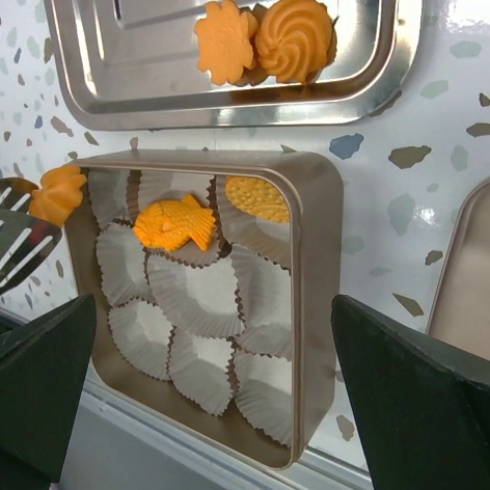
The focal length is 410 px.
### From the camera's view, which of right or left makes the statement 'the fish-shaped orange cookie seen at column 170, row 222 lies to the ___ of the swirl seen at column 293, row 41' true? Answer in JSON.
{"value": "left"}

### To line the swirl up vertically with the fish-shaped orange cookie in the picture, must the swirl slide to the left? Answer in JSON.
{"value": "yes"}

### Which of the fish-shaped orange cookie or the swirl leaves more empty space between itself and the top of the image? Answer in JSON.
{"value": "the fish-shaped orange cookie"}

